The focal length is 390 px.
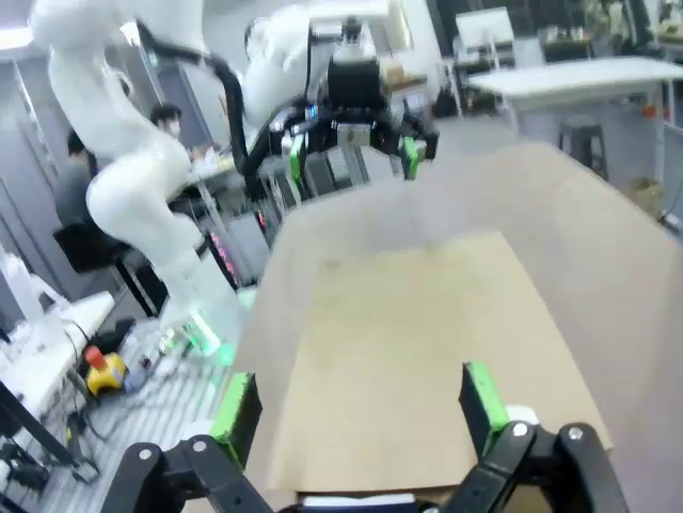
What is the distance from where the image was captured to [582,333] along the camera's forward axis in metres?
0.315

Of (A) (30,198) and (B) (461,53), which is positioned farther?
(B) (461,53)

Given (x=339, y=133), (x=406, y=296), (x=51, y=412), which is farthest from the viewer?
(x=51, y=412)

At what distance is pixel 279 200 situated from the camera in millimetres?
2234

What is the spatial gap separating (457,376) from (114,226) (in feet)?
1.759

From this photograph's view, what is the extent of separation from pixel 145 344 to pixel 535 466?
902mm

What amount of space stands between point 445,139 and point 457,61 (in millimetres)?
1203

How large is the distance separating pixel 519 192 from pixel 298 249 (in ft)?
1.279

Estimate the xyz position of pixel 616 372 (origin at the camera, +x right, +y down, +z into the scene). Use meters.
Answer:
(0.240, 0.094, 0.264)

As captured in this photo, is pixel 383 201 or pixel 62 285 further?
pixel 62 285

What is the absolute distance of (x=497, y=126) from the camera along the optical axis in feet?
10.982

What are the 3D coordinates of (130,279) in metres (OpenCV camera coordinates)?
(-1.248, 0.088, 2.048)

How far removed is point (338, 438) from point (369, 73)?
324mm

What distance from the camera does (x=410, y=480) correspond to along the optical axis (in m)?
0.171

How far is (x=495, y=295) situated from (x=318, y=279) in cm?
16.6

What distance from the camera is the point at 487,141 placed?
3.091m

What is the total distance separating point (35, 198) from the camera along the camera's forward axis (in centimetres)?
234.5

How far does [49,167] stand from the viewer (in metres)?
2.488

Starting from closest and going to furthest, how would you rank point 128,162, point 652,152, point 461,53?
point 128,162, point 652,152, point 461,53

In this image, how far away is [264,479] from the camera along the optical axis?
30.3 cm

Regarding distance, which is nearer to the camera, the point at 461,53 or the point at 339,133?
the point at 339,133

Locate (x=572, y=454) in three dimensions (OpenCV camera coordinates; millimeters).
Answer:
(61, 50, 79)

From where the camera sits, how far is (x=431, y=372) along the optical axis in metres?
0.230
